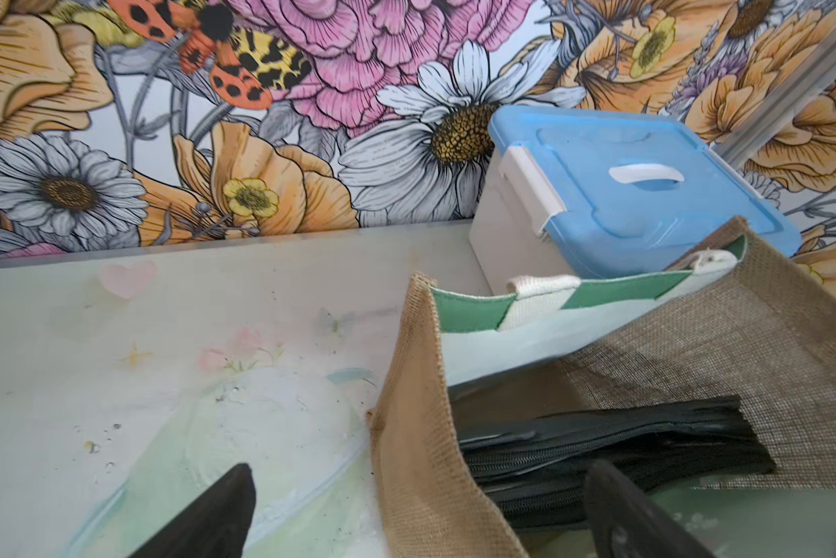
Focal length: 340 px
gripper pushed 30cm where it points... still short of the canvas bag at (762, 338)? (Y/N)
N
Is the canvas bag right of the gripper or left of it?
right
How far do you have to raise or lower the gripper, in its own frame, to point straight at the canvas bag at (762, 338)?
down by 5.3cm
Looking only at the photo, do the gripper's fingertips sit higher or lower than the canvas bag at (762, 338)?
lower
